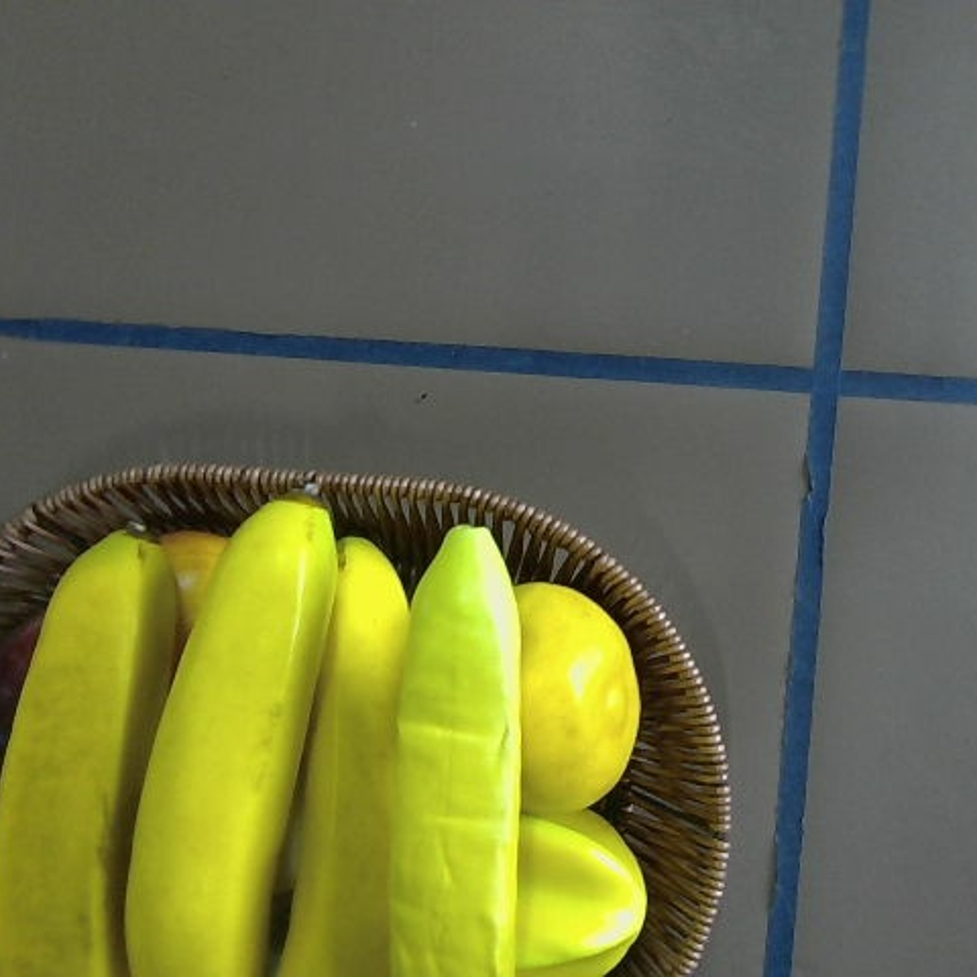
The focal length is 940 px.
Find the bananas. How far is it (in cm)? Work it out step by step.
Pixel: (253, 752)
Opposite edges: (159, 728), (301, 754)
Apparent size = √((301 − 159)² + (754 − 728)²) = 144 px
Physical size ≈ 4.1 cm
Distance from the camera = focal length × physical size ÷ apparent size = 940 × 4.1 ÷ 144 = 26.8 cm
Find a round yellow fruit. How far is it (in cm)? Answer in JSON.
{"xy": [572, 695], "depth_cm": 29.8}
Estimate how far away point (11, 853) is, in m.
0.275
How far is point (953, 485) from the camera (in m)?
0.360
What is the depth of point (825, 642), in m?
0.364
